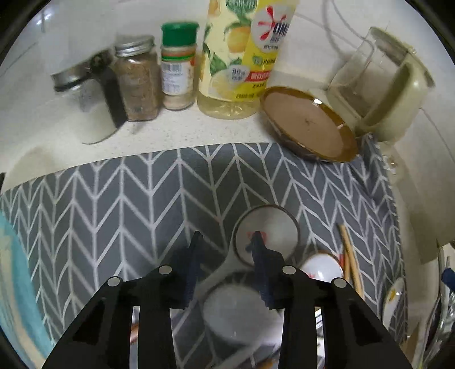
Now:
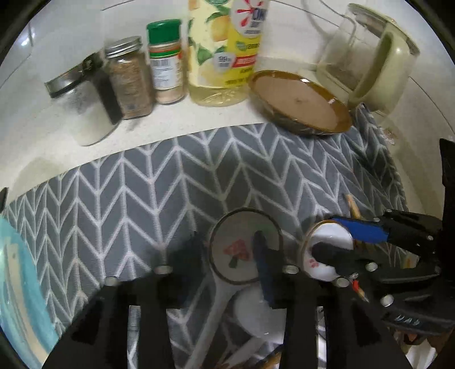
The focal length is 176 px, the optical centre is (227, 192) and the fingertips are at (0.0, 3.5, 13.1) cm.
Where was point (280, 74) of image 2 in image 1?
[292, 92]
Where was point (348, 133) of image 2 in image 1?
[352, 161]
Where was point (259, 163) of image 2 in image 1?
[260, 185]
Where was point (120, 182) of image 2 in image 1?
[119, 190]
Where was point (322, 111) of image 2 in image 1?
[329, 134]
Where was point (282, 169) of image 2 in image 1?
[282, 193]
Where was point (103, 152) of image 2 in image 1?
[104, 154]
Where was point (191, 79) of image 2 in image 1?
[202, 88]
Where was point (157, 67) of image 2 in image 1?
[168, 71]
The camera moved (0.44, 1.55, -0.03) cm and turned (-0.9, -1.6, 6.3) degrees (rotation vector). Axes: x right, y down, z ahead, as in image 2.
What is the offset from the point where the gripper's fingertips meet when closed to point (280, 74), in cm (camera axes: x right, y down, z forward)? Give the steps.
Match in image 1: (292, 92)
Lens distortion: too large to triangulate
Estimated depth ≈ 20.6 cm
Right of the camera ≈ 7.8 cm
Down from the camera ≈ -17.3 cm
Offset = (right, down, depth) − fingertips = (7.8, -17.3, 20.6) − (0.0, 3.5, 13.1) = (7.8, -20.8, 7.5) cm
Between the fingers? no
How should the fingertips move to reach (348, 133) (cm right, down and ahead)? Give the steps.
Match in image 1: (352, 161)
Lens distortion: too large to triangulate
Estimated depth ≈ 18.7 cm
Right of the camera ≈ 16.4 cm
Down from the camera ≈ -8.0 cm
Offset = (right, down, depth) − fingertips = (16.4, -8.0, 18.7) − (0.0, 3.5, 13.1) = (16.4, -11.5, 5.6) cm
Between the fingers? no
